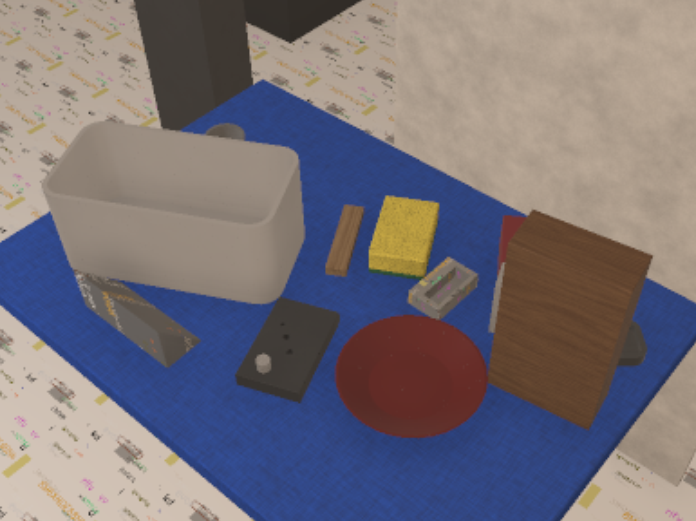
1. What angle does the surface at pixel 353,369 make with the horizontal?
32°
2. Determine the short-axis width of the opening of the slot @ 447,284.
2.2 centimeters
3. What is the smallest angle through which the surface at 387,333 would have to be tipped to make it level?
33°
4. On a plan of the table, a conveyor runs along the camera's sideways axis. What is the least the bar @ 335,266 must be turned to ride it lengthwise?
78°
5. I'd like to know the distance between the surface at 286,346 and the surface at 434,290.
18.6 centimeters
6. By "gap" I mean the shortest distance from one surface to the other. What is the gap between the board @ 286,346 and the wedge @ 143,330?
6.3 centimeters
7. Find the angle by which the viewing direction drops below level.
46°
